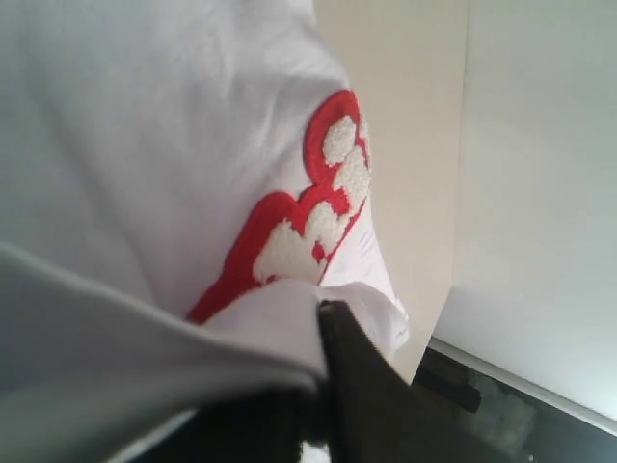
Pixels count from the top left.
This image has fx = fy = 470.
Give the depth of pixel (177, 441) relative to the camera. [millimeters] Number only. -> 63
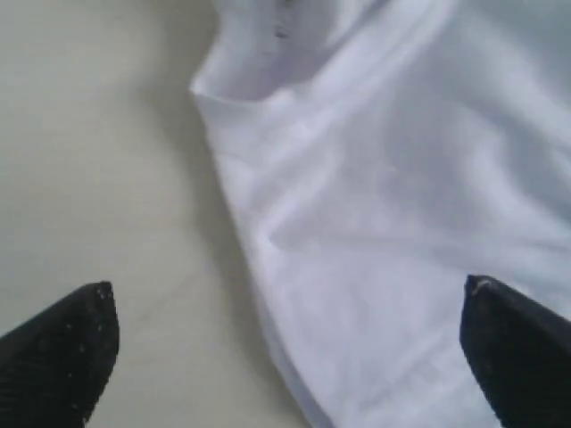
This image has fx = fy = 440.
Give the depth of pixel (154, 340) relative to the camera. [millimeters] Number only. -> 198
